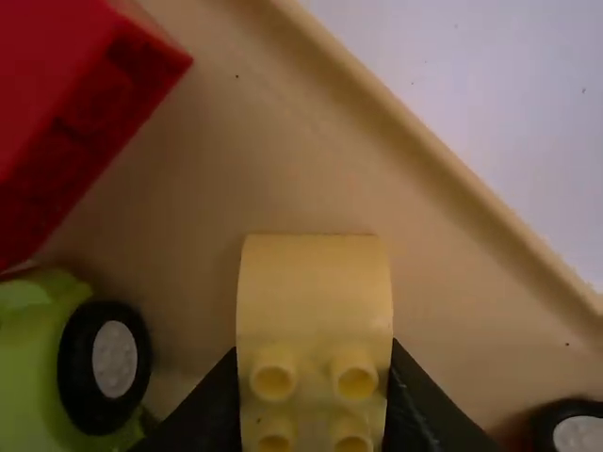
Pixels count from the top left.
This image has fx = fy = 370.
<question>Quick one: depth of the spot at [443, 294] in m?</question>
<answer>It's 0.09 m away.</answer>
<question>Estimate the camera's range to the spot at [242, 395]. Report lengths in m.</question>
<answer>That's 0.08 m.</answer>
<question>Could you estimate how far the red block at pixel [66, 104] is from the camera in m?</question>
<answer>Depth: 0.06 m.</answer>
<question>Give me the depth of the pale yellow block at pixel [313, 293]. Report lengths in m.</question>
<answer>I'd say 0.08 m.</answer>
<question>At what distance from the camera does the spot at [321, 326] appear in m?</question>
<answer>The camera is 0.08 m from the spot at [321, 326].</answer>
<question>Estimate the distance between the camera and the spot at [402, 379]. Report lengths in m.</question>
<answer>The camera is 0.07 m from the spot at [402, 379].</answer>
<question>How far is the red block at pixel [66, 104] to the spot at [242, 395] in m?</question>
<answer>Best guess: 0.06 m.</answer>
